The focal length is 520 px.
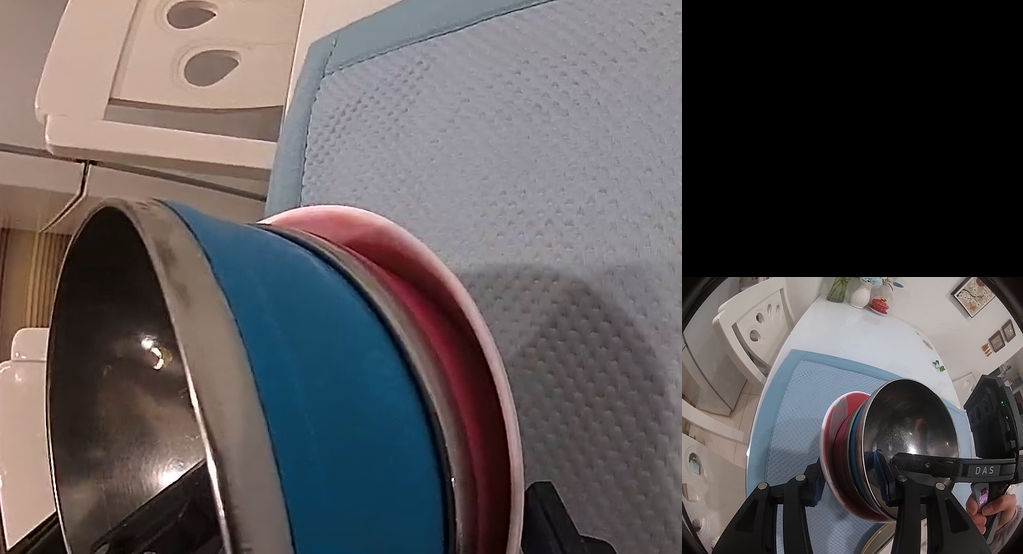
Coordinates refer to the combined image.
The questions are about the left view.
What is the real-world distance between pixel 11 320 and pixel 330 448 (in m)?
1.315

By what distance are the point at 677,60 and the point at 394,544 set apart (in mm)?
187

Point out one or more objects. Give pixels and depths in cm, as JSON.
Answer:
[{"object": "blue outer wall", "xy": [335, 439], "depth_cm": 7.5}]

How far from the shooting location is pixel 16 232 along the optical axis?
1.093 metres

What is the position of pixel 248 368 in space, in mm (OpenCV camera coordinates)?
(-13, 13, 73)

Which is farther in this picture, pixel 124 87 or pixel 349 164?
pixel 124 87

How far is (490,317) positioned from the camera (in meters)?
0.195

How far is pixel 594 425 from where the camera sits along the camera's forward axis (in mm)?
158

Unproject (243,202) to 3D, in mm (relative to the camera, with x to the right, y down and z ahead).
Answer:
(-173, -135, 903)

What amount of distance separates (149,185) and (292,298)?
874 mm

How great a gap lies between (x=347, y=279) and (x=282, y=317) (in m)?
0.024

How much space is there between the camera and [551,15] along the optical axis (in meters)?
0.192

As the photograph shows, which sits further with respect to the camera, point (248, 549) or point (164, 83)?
point (164, 83)

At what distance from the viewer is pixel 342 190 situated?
27.4cm

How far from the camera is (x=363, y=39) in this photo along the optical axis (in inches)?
11.15

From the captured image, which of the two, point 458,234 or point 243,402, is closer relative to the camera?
point 243,402

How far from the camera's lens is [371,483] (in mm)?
77

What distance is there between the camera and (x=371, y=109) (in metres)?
0.267
